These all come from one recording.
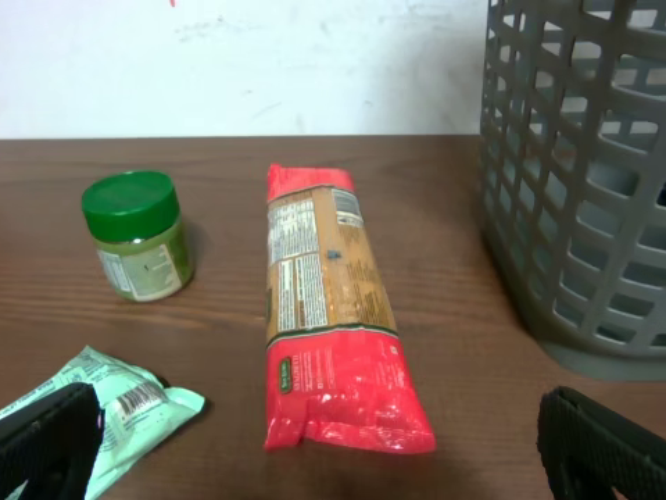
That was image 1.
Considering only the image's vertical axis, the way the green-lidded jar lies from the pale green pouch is up.
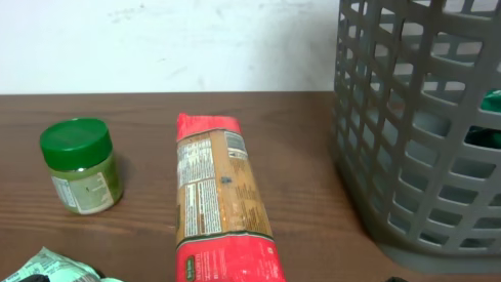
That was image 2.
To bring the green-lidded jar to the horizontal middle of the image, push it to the right.
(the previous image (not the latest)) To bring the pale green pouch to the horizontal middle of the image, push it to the right.
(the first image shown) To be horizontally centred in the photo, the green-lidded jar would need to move right.
